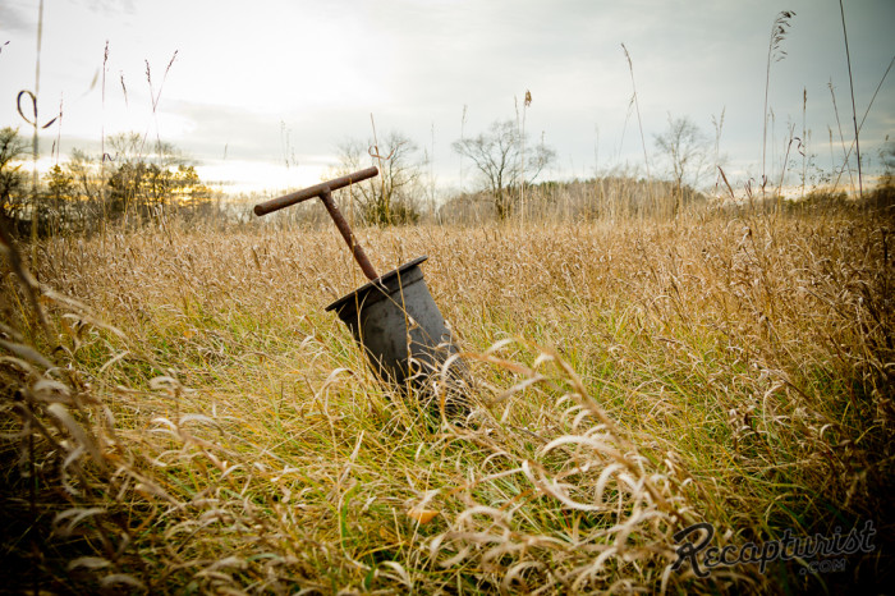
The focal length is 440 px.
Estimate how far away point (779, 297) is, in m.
1.293
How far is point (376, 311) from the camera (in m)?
1.152
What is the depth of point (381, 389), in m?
1.223
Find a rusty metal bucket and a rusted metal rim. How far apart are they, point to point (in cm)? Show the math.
Rusty metal bucket: pixel (393, 316), depth ≈ 116.0 cm
Rusted metal rim: pixel (379, 287), depth ≈ 109.0 cm
Offset in the image plane ≈ 8.0 cm
Depth offset = 116.0 - 109.0 = 7.0 cm
Total distance = √(offset in the image plane² + depth offset²) = √(8.0² + 7.0²) = 10.6 cm
